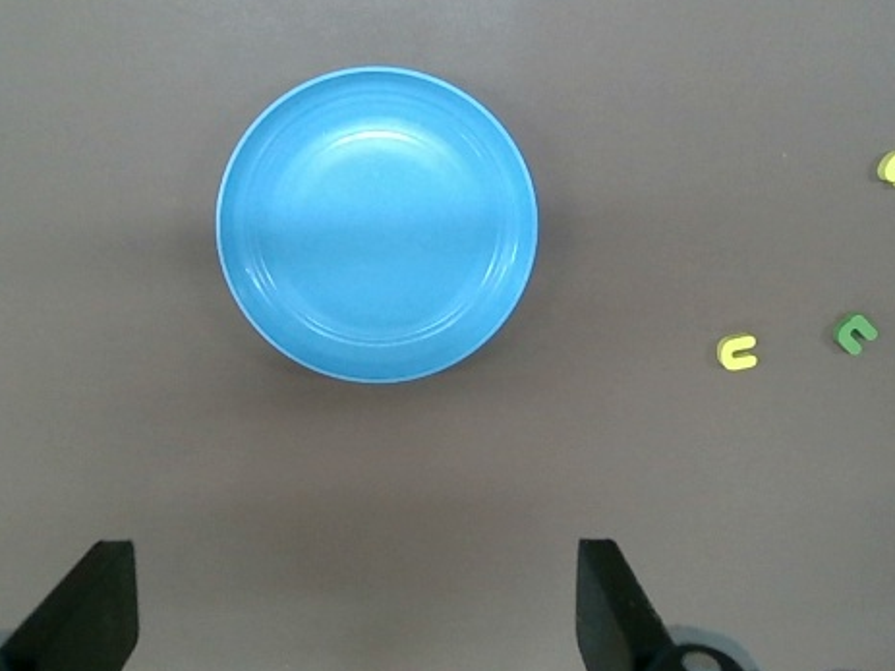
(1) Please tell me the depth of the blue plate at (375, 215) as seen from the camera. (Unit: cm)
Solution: About 47.3 centimeters
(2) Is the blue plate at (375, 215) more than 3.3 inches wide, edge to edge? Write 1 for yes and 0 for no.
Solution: 1
